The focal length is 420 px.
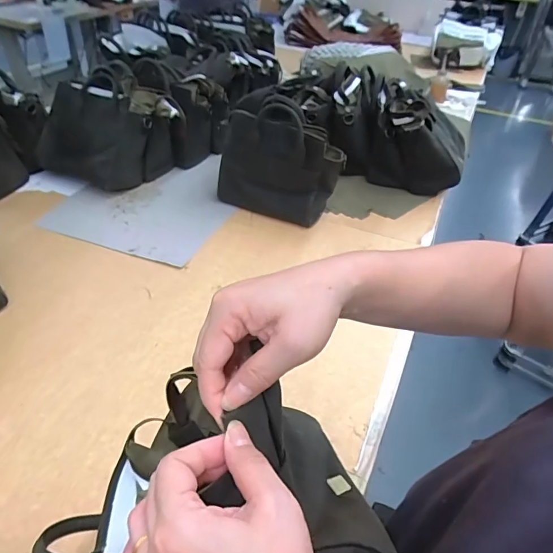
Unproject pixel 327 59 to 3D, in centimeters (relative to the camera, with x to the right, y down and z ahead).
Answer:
(18.8, -80.1, 156.3)

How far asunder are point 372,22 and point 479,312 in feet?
8.01

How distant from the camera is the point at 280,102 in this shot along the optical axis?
2.777ft

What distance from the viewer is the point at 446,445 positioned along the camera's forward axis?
1511mm

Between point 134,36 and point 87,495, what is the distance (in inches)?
52.82

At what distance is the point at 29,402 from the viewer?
0.59 meters

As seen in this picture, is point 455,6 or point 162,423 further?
point 455,6

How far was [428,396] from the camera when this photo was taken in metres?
1.50

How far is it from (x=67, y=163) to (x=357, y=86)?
0.71m

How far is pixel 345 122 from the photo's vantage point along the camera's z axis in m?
1.02

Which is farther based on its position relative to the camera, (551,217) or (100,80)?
(551,217)

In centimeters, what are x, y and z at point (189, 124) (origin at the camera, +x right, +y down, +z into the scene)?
(-20.4, -35.7, 99.5)

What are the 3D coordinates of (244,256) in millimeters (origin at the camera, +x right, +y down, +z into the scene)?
(-63, -40, 840)

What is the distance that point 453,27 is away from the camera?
1.92 meters

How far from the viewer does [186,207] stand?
95.8cm

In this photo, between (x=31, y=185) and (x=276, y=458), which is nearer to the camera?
(x=276, y=458)

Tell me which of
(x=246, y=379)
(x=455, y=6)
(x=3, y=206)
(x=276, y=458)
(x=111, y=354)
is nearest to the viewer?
(x=246, y=379)

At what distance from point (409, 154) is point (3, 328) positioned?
895 mm

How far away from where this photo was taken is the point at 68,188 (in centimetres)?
97.2

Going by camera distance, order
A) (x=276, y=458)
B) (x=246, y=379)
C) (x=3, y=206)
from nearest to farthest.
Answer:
(x=246, y=379) < (x=276, y=458) < (x=3, y=206)

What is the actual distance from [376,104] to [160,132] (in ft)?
1.70

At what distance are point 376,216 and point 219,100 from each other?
47.6 centimetres

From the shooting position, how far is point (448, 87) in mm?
1630
